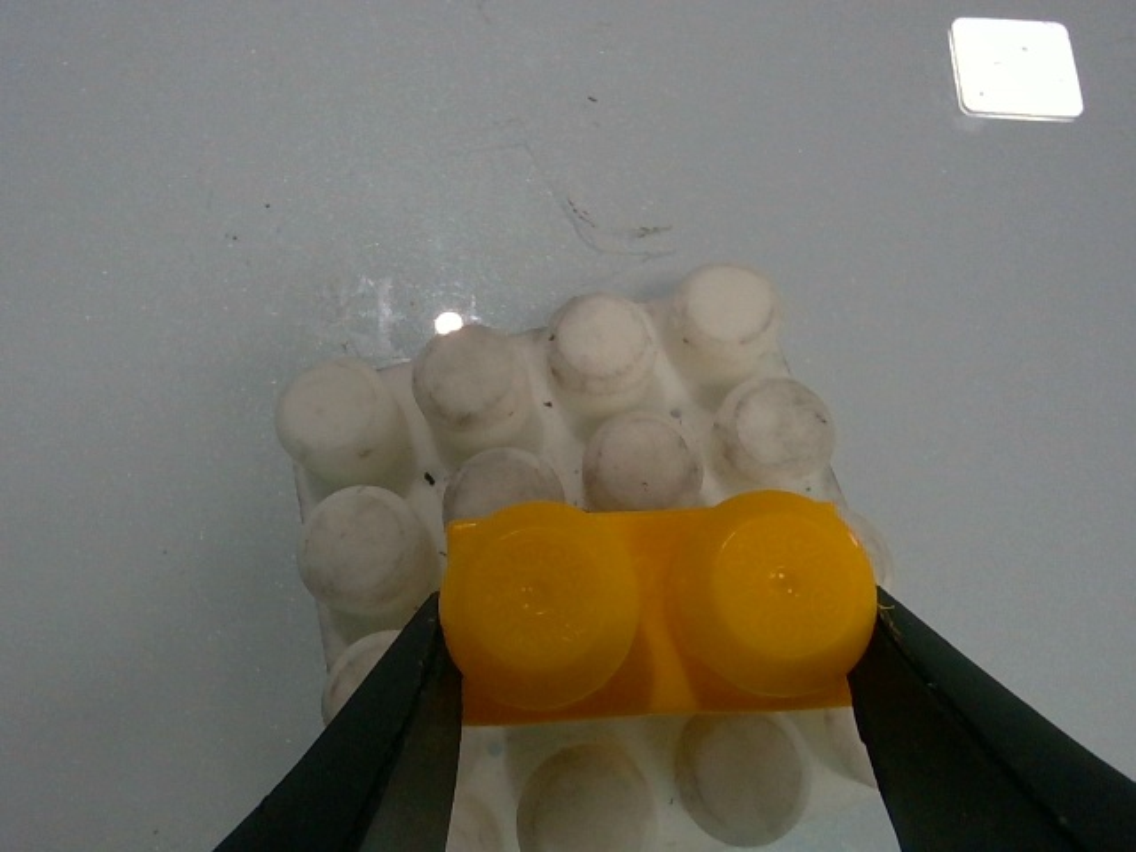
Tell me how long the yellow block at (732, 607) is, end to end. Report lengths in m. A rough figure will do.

It's about 0.05m long.

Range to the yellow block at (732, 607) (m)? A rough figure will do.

I'd say 0.08m.

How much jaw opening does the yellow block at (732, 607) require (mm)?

27mm or so.

